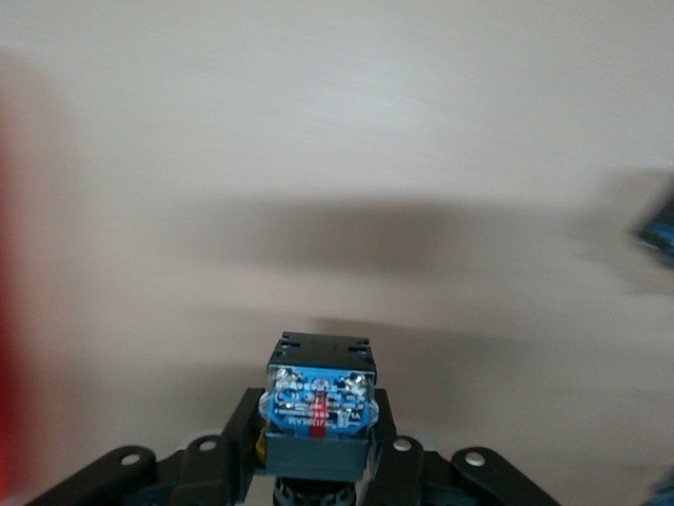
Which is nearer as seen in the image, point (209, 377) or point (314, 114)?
point (314, 114)

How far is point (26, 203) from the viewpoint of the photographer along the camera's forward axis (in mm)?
184

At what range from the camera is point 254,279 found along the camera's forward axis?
18.7 centimetres

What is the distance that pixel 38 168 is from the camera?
181 millimetres

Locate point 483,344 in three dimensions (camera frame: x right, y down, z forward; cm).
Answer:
(6.6, 4.0, 18.8)

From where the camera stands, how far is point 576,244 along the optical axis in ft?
0.575

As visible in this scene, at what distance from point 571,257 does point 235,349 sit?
0.521ft

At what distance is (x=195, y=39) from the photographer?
0.165 metres

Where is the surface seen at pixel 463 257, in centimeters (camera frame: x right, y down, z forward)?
(5.4, 0.0, 17.9)

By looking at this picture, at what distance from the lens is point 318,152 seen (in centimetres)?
17.2

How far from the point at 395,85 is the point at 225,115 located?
0.071 metres

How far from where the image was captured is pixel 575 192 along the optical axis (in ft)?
0.558

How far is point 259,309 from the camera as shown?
190 millimetres

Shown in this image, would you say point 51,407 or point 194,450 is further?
point 51,407

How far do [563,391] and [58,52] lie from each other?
0.270 meters

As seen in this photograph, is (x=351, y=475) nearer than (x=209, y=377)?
Yes

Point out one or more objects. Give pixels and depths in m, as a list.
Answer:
- switch (317, 406): 0.126 m

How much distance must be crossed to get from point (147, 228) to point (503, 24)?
171 mm
